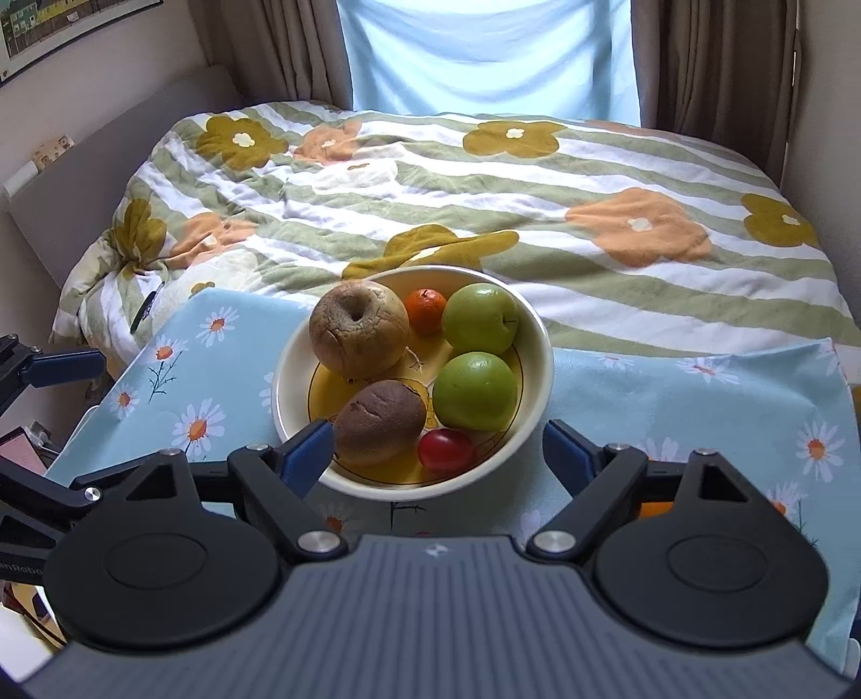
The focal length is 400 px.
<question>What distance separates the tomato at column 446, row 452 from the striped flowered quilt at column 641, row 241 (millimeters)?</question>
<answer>About 588 millimeters</answer>
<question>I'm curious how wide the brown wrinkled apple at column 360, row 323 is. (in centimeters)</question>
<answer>About 6.9 centimeters</answer>
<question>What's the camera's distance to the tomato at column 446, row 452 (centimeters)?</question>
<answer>About 22.8 centimeters</answer>
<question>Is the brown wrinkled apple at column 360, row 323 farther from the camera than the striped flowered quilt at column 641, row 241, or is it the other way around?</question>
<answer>The striped flowered quilt</answer>
